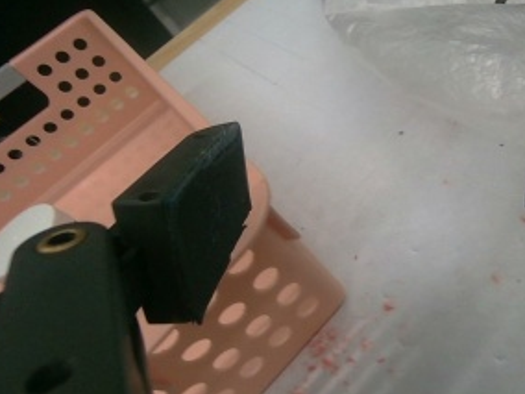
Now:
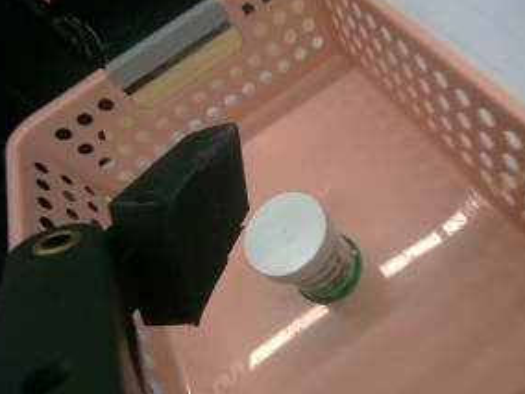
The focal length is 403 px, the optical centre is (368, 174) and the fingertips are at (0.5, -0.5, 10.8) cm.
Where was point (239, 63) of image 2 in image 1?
[51, 118]
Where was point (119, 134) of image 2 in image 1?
out of view
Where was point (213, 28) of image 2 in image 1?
[14, 89]
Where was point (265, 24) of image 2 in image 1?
[68, 81]
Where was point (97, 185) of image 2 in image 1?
out of view
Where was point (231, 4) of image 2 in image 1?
[26, 67]
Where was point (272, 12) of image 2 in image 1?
[72, 69]
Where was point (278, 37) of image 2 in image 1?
[86, 91]
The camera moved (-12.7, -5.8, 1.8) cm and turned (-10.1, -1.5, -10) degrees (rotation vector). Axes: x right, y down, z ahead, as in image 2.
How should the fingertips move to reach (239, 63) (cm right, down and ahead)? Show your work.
In image 1: (51, 118)
Lens distortion: small
Corrected for the turn = (51, 118) rotated by (10.1, 1.5, 10) degrees = (73, -11)
Disparity in x = 73 - 239 = -166 px
Pixels from centre = 73 - 368 = -295 px
Depth = (focal length · move right - pixels from centre · move ahead) / disparity = (403 · (-12.7) - (-295) · 1.8) / (-166) = (-5118.1 - (-531)) / (-166) = -4587.1 / (-166) = 27.6 cm
Right of the camera = (x - centre x) · depth / focal length = (239 - 368) · 27.6 / 403 = -8.8 cm
Down from the camera = (y - centre y) · depth / focal length = (63 - 174) · 27.6 / 403 = -7.6 cm
From the fingertips = (right, down, depth) - fingertips = (-8.8, -7.6, 27.6) - (0.5, -0.5, 10.8) = (-9.3, -7.1, 16.8) cm
Between the fingers? no
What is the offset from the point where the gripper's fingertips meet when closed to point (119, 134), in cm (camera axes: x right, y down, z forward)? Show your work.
In image 1: out of view, so can't triangulate
Depth by eye ≈ 25.6 cm
Right of the camera ≈ -16.0 cm
Down from the camera ≈ -2.6 cm
From the fingertips = (right, down, depth) - fingertips = (-16.0, -2.6, 25.6) - (0.5, -0.5, 10.8) = (-16.5, -2.1, 14.8) cm
Between the fingers? no
